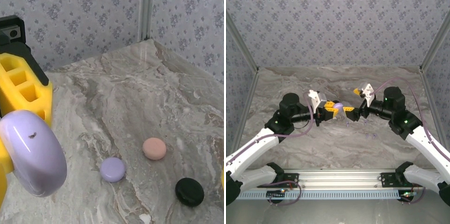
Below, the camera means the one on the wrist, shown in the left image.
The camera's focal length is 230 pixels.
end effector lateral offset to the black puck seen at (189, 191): Right by 13.5 cm
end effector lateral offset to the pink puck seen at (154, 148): Right by 8.7 cm
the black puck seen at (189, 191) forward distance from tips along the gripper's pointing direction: 20.2 cm
